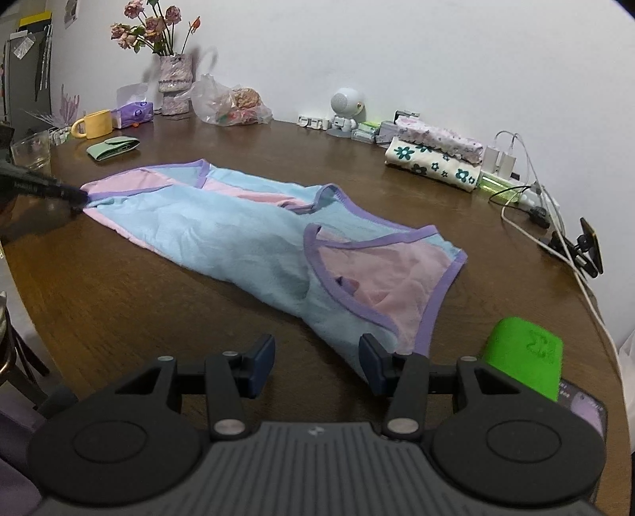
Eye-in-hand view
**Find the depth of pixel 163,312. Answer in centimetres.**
19.8

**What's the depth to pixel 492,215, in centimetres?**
42.0

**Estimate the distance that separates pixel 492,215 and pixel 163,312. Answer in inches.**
18.5

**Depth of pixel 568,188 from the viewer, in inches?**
20.6

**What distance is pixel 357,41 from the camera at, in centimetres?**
60.6

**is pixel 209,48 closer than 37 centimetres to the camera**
nope

